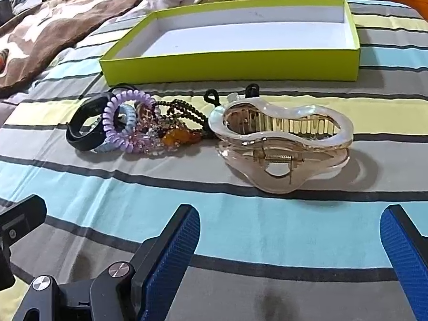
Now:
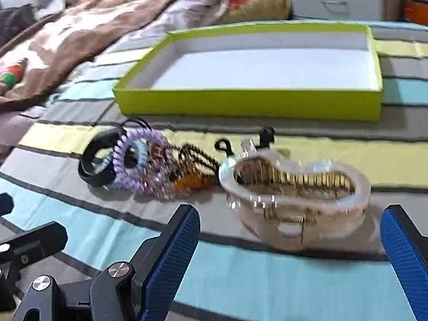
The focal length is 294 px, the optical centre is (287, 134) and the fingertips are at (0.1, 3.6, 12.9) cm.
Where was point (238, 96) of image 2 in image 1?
[223, 59]
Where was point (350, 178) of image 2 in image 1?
[333, 120]
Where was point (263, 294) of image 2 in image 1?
[254, 236]
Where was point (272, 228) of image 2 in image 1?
[261, 170]
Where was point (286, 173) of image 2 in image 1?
[272, 118]
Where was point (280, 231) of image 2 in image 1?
[268, 172]
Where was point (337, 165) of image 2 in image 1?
[321, 109]
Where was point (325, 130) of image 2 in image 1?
[306, 88]
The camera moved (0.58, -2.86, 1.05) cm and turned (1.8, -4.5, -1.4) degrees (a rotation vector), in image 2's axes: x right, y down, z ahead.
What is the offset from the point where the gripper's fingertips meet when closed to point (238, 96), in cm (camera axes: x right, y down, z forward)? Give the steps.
In image 1: (223, 59)
Lens distortion: too large to triangulate
Depth ≈ 25.7 cm
Right of the camera = (x - centre x) · depth / focal length = (238 - 287) · 25.7 / 294 = -4.3 cm
Down from the camera = (y - centre y) · depth / focal length = (96 - 134) · 25.7 / 294 = -3.3 cm
From the fingertips = (right, down, depth) - fingertips = (-4.3, -3.3, 25.7) - (0.1, 3.6, 12.9) = (-4.4, -6.9, 12.8) cm
Between the fingers? no
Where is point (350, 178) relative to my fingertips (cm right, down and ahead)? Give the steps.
In image 1: (333, 120)
Lens distortion: small
Without the rotation = (333, 120) rotated by (-1.8, 4.5, 1.4) degrees = (357, 131)
Disparity in y = 131 - 178 = -47 px
Pixels from centre = 131 - 134 = -3 px
Depth = (focal length · move down - pixels from centre · move ahead) / disparity = (294 · (-2.86) - (-3) · 1.05) / (-47) = (-840.84 - (-3.15)) / (-47) = -837.69 / (-47) = 17.8 cm
Right of the camera = (x - centre x) · depth / focal length = (350 - 287) · 17.8 / 294 = 3.8 cm
Down from the camera = (y - centre y) · depth / focal length = (178 - 134) · 17.8 / 294 = 2.7 cm
From the fingertips = (right, down, depth) - fingertips = (3.8, 2.7, 17.8) - (0.1, 3.6, 12.9) = (3.7, -0.9, 4.9) cm
Between the fingers? no
